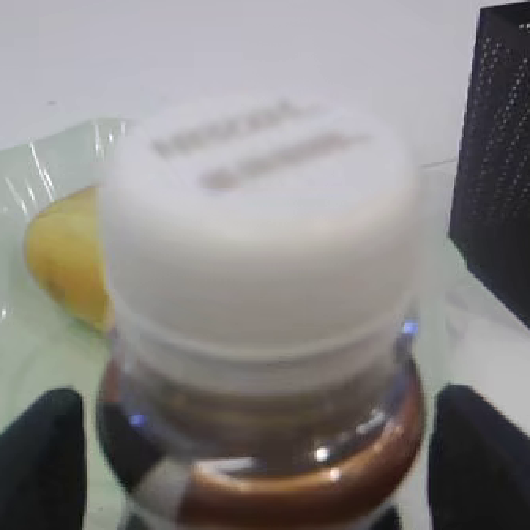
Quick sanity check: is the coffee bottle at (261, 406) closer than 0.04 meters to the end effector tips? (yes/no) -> No.
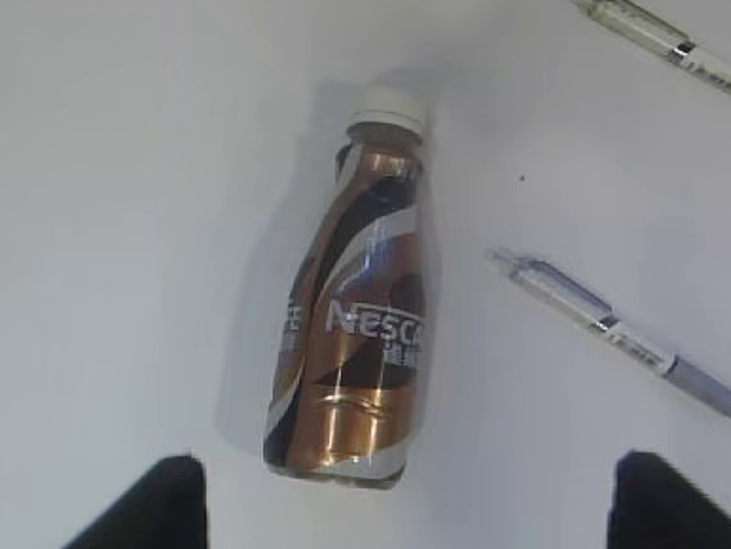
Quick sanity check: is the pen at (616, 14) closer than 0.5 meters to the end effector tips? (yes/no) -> Yes.
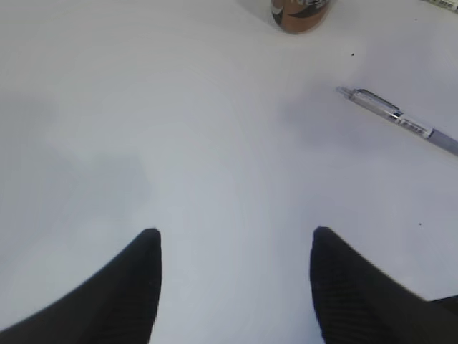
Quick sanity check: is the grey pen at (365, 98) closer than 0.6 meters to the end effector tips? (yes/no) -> Yes.
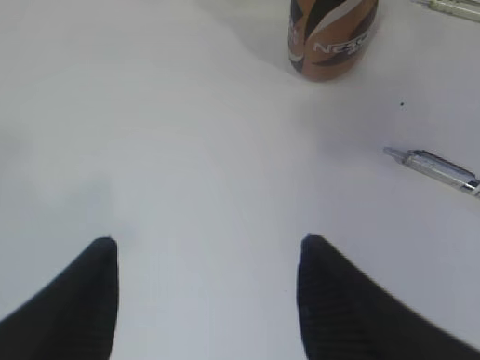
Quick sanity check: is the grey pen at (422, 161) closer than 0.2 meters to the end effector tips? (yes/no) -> No.
